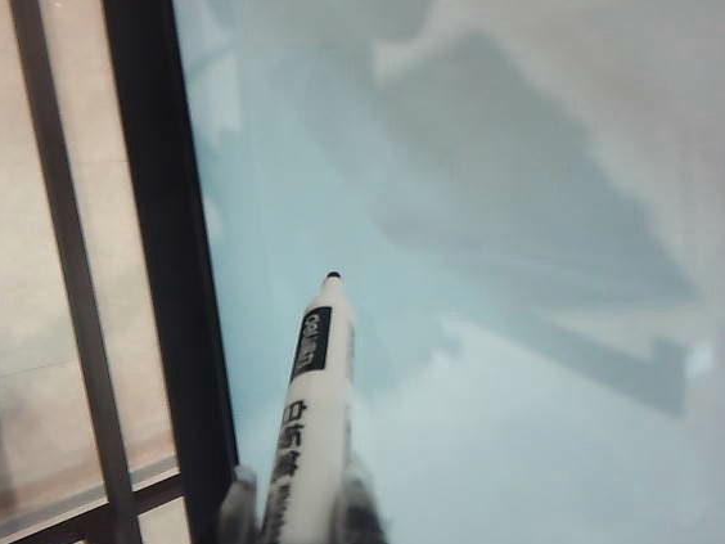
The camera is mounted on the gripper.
Operator: Please tell me the depth of point (39, 217) as seen from the camera. Reply in plain English.
Robot: 853 mm.
Operator: Tell me how far into the scene point (212, 459) sits, measured from the camera. Reply in plain English.
Robot: Around 365 mm.
Operator: Depth estimate for point (48, 531), please. Reply in plain English.
Robot: Roughly 857 mm.
Operator: Tell me the distance from the viewpoint to point (5, 452). Reply in plain English.
Robot: Estimated at 860 mm.
Operator: How far back from the lens is point (0, 539)? Reply in plain English.
Robot: That's 842 mm.
Operator: Estimate depth: point (477, 488). Reply in plain English.
Robot: Depth: 212 mm.
Operator: What depth does the camera see point (516, 520) at? Reply in plain English.
Robot: Roughly 201 mm from the viewpoint.
